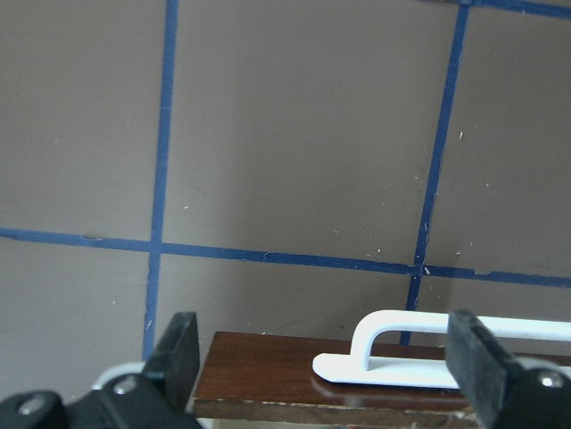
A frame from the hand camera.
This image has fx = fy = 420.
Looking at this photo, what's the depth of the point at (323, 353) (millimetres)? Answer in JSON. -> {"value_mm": 238}
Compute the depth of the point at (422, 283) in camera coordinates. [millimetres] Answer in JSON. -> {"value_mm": 386}
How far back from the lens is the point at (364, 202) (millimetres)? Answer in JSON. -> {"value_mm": 371}
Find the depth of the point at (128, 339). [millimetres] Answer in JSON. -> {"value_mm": 380}
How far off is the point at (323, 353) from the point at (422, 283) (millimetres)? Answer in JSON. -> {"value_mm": 181}
